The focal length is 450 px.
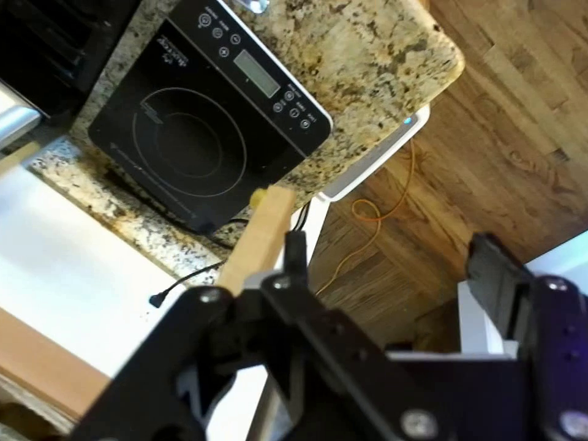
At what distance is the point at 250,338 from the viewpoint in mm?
117

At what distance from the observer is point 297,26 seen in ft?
2.221

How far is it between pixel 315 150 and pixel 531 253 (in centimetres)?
159.0

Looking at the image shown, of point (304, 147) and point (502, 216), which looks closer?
point (304, 147)

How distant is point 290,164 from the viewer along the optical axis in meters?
0.752

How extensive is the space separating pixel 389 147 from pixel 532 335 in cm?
121.1

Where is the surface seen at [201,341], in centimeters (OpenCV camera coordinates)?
(-2.0, 2.7, 9.9)

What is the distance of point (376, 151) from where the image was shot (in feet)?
4.211

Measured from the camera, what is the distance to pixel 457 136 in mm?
1718

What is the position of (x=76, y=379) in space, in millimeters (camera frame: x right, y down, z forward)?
(-196, 144, 414)

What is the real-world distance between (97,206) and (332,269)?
1.518m

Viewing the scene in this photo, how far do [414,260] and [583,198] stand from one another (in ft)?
2.413

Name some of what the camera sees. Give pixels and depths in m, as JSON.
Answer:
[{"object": "granite counter", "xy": [367, 67], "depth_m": 0.688}, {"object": "induction plate", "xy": [202, 122], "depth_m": 0.742}]

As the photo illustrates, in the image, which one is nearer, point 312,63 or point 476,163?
point 312,63

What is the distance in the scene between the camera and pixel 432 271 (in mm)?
2119

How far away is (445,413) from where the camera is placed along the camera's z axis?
7.0cm

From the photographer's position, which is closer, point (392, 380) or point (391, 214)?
point (392, 380)

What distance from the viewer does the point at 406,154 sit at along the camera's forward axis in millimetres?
1804
